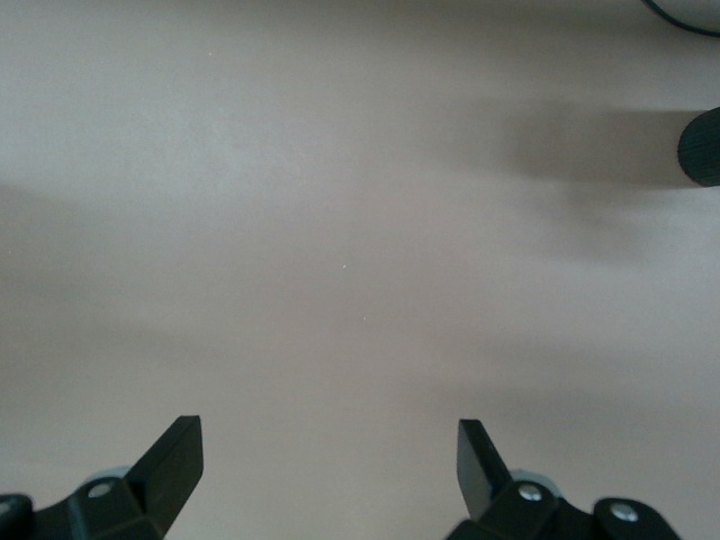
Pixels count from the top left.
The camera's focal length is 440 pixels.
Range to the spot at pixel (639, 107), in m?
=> 0.547 m.
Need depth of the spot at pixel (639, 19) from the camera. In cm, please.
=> 53.6 cm.
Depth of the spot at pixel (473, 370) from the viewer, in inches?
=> 23.4 in.
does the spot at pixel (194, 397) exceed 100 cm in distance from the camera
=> Nope.
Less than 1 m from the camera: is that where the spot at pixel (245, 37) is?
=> Yep.
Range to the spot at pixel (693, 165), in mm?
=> 531 mm.
